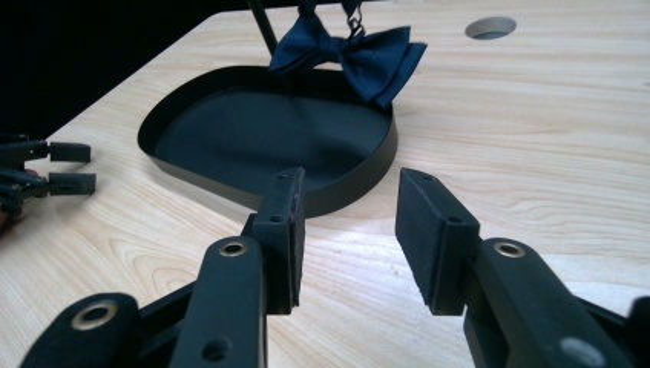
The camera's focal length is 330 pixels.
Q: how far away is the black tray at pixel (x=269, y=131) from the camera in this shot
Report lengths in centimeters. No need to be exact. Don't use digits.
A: thirty-four centimetres
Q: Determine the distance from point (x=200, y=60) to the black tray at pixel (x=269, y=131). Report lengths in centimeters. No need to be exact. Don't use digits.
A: twenty-eight centimetres
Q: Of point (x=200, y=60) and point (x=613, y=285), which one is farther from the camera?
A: point (x=200, y=60)
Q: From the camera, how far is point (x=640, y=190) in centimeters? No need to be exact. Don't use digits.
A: nineteen centimetres
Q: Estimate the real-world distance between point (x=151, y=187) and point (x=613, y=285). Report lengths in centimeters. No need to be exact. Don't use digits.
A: thirty-seven centimetres
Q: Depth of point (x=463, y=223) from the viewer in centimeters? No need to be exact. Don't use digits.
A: seven centimetres
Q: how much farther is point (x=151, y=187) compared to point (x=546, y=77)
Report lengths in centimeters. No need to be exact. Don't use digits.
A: six centimetres
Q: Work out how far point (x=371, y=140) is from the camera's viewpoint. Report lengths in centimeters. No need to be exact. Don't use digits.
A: twenty-nine centimetres
